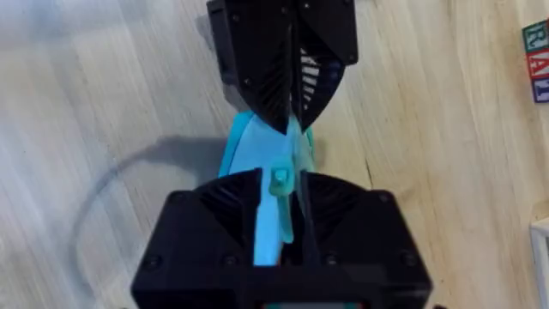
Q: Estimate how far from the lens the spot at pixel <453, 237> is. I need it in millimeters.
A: 356
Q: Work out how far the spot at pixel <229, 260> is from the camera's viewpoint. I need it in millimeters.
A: 112
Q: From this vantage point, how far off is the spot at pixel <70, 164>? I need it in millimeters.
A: 268
